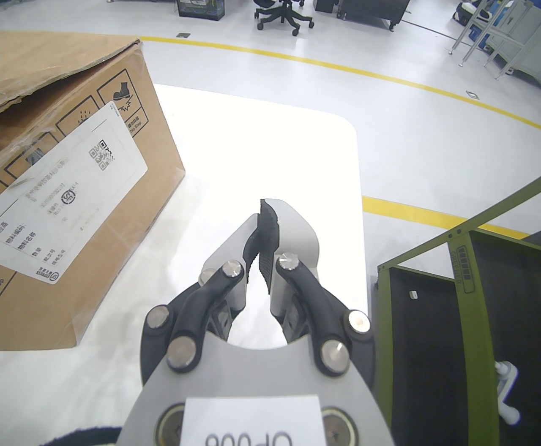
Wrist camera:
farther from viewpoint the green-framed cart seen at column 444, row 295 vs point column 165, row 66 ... point column 165, row 66
